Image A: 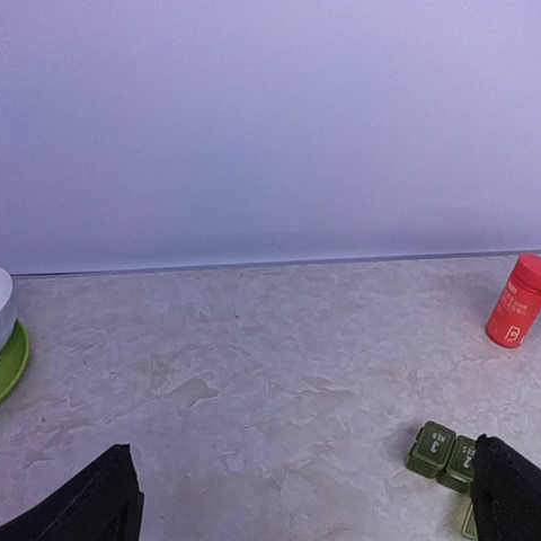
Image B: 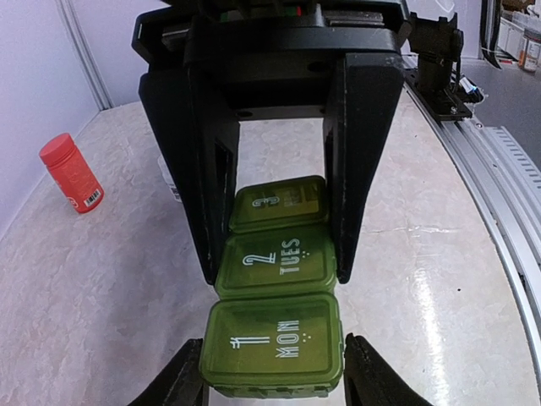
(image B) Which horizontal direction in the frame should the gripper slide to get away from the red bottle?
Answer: Right.
